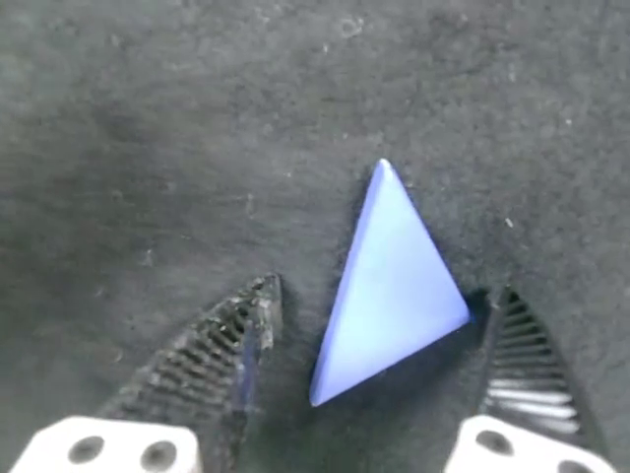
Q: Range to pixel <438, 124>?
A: ~11.4 centimeters.
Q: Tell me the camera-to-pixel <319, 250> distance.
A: ~11.9 centimeters.
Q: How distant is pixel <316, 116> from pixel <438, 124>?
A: ~3.1 centimeters.
